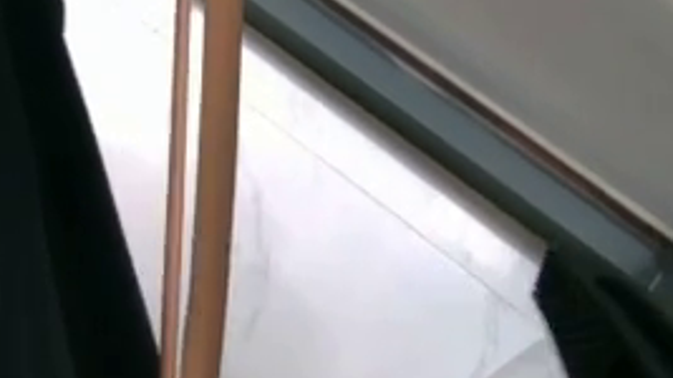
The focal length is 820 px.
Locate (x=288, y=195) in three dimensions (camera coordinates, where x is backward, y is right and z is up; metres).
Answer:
(-1.191, -0.072, -0.010)

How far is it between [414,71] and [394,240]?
26.3cm

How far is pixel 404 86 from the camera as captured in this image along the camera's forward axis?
50.07 inches

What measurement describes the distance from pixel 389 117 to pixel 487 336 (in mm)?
353

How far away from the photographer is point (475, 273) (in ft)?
4.02

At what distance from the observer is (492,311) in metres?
1.21

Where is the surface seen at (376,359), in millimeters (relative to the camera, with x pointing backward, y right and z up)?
(-1129, 53, -234)

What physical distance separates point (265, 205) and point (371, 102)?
233 millimetres

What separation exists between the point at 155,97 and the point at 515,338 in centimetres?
63.5

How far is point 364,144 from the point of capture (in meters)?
1.27

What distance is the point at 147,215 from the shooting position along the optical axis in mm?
1136

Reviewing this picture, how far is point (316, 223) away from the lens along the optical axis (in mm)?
1180

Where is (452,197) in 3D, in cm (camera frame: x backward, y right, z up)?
(-127.0, 16.7, -1.6)

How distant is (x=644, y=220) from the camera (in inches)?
49.76

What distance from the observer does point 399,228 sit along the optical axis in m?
1.22

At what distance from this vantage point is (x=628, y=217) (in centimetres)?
126.9
